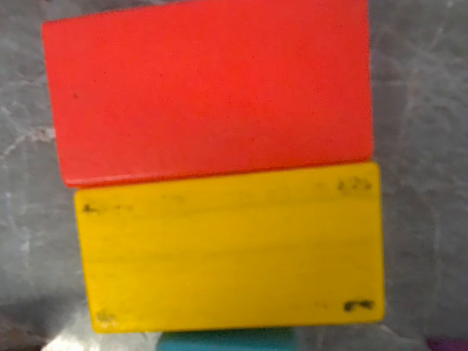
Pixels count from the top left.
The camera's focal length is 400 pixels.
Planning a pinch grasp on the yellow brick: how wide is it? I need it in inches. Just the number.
1.1
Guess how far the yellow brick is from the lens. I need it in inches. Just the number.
3.0
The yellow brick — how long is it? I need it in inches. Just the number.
2.3
